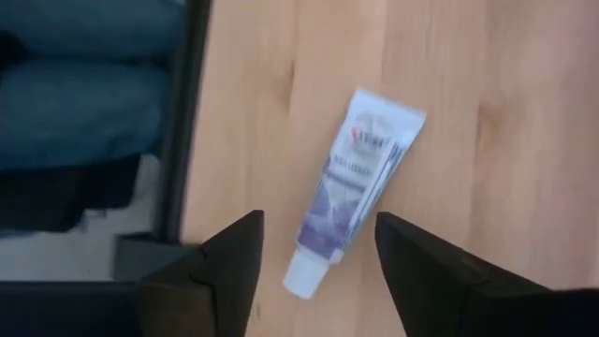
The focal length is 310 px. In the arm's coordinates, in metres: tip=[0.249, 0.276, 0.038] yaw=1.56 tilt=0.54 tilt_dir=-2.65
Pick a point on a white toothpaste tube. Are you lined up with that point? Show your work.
White toothpaste tube: at (351, 191)
Spot straight below the gripper: (337, 217)
Gap right in the image ≈ 0.005 m
Gap up in the image ≈ 0.012 m
Image right, in the arm's axes = (cos(yaw), sin(yaw)) = (cos(1.56), sin(1.56)) = (0.011, 1.000)
Image up, in the arm's axes = (-sin(yaw), cos(yaw)) = (-1.000, 0.011)
Move = gap right × image right + gap up × image up = 0.005 × (0.011, 1.000) + 0.012 × (-1.000, 0.011) = (-0.012, 0.005) m
New position = tip + move = (0.249, 0.276) + (-0.012, 0.005) = (0.237, 0.281) m
Distance to move = √((-0.012)² + 0.005²) = 0.013 m
Lined up (within 0.02 m)? 0.013 < 0.02, so yes
